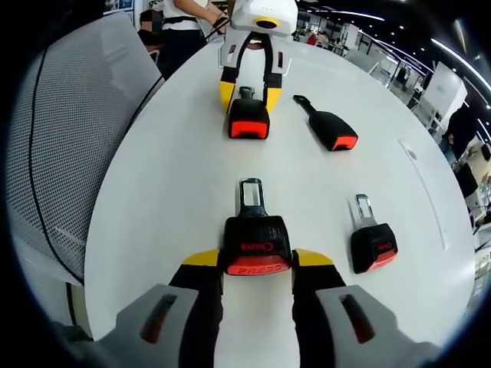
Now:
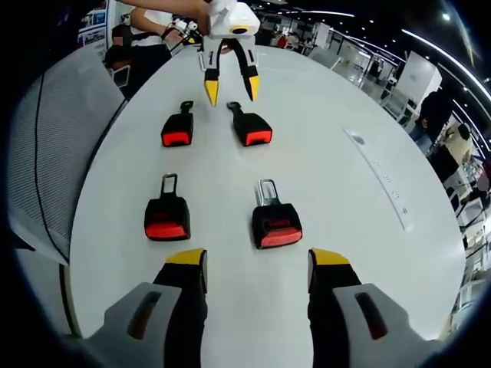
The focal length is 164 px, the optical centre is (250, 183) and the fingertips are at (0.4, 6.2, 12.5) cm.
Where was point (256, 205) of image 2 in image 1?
[353, 222]
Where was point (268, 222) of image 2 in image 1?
[377, 246]
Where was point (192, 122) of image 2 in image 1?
[264, 111]
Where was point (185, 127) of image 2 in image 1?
[256, 116]
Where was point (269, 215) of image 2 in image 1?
[376, 238]
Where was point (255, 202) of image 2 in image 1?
[350, 219]
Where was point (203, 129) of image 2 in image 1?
[275, 123]
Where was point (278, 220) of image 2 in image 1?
[384, 243]
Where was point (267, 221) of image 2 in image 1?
[376, 245]
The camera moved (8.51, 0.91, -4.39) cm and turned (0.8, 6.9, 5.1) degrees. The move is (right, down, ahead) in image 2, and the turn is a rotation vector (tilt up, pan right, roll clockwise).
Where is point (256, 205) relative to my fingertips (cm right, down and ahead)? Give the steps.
Same point in image 1: (353, 222)
Lens distortion: too large to triangulate
Depth by eye ≈ 20.2 cm
Right of the camera = (x - centre x) · depth / focal length = (256 - 250) · 20.2 / 164 = 0.7 cm
Down from the camera = (y - centre y) · depth / focal length = (205 - 183) · 20.2 / 164 = 2.7 cm
From the fingertips = (right, down, depth) - fingertips = (0.7, 2.7, 20.2) - (0.4, 6.2, 12.5) = (0.3, -3.5, 7.7) cm
If I closed now, would that point be between the fingertips? no
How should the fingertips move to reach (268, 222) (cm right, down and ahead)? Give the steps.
Same point in image 1: (377, 246)
Lens distortion: too large to triangulate
Depth by eye ≈ 16.1 cm
Right of the camera ≈ 1.9 cm
Down from the camera ≈ 4.0 cm
From the fingertips = (right, down, depth) - fingertips = (1.9, 4.0, 16.1) - (0.4, 6.2, 12.5) = (1.5, -2.2, 3.6) cm
If I closed now, would that point be between the fingertips? no
